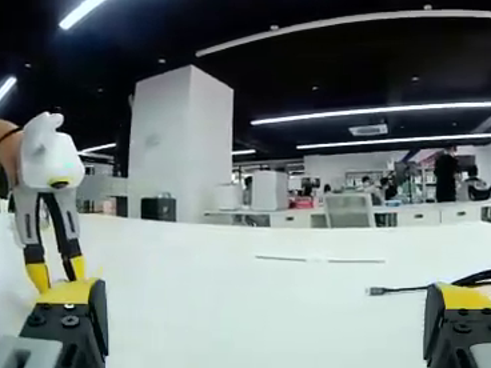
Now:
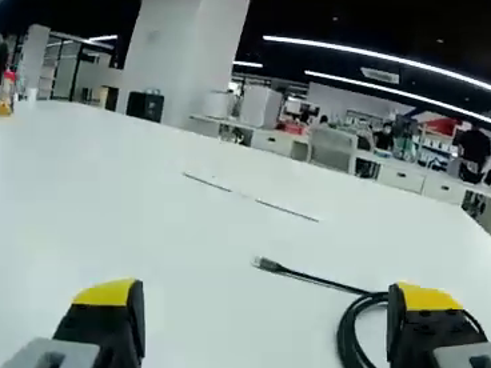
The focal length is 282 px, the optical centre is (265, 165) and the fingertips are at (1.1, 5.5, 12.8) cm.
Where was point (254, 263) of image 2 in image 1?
[366, 292]
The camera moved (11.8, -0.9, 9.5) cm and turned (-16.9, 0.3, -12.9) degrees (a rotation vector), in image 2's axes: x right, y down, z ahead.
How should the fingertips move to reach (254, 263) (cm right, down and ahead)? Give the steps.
Match in image 1: (366, 292)
Lens distortion: too large to triangulate
Estimated depth ≈ 29.5 cm
Right of the camera ≈ -1.2 cm
Down from the camera ≈ 10.8 cm
From the fingertips = (right, down, depth) − fingertips = (-1.2, 10.8, 29.5) − (1.1, 5.5, 12.8) = (-2.3, 5.3, 16.7) cm
If I closed now, would that point be between the fingertips? no
